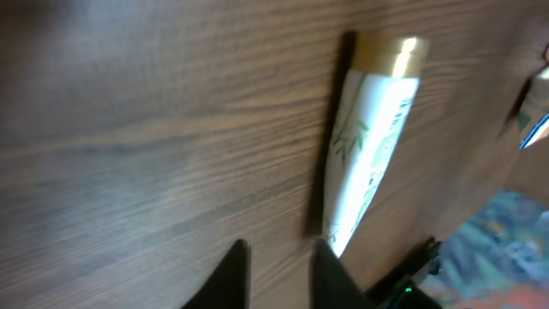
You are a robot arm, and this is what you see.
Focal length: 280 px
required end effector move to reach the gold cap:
right 8 cm / up 5 cm / forward 12 cm
